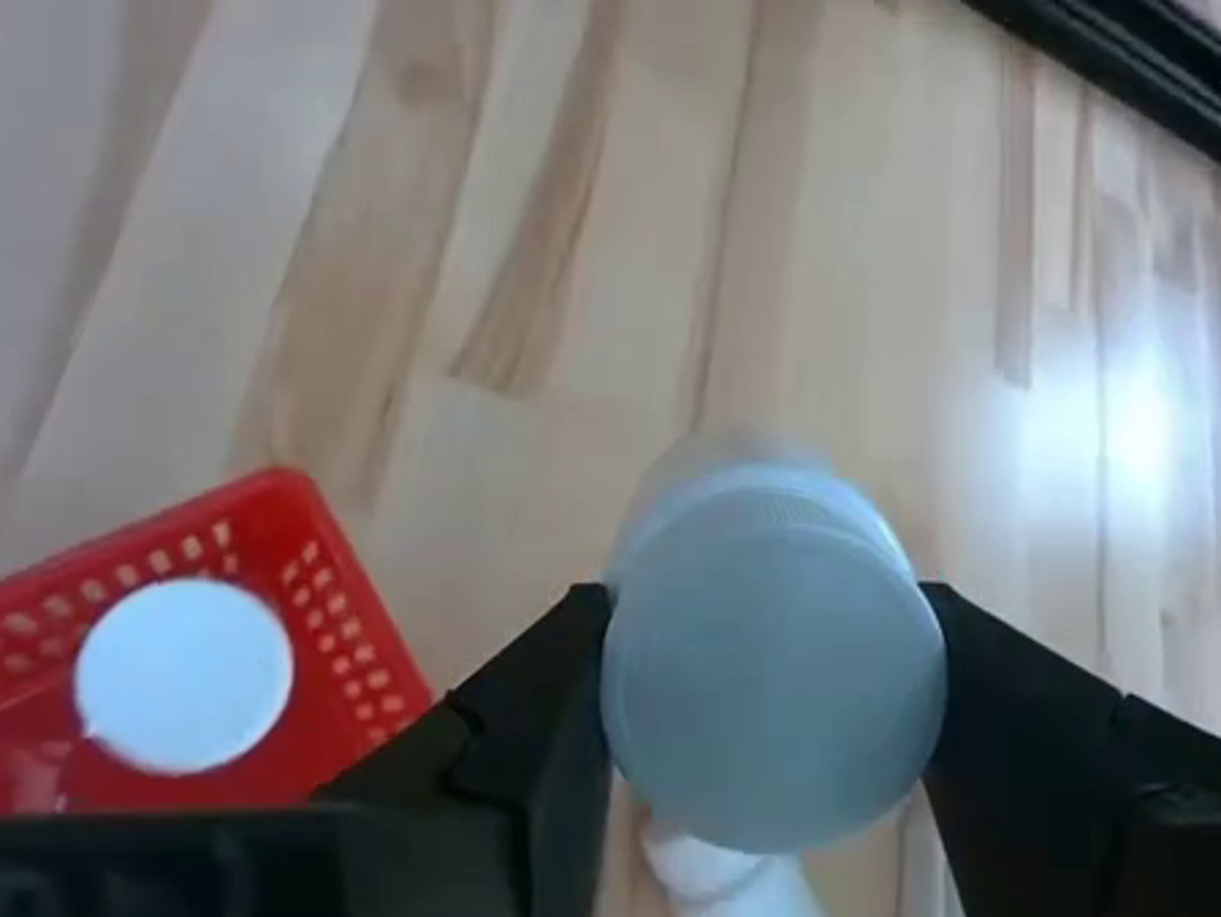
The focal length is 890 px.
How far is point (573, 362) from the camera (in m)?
0.304
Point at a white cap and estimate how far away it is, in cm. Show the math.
Pixel: (185, 666)
Opposite edges: (183, 581), (183, 774)
Apparent span = 774 - 581 = 193 px
Actual span ~ 3.7 cm
Distance from the camera = focal length * actual span / apparent span = 890 * 3.7 / 193 = 17.1 cm
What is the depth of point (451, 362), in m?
0.284
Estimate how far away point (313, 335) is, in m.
0.266
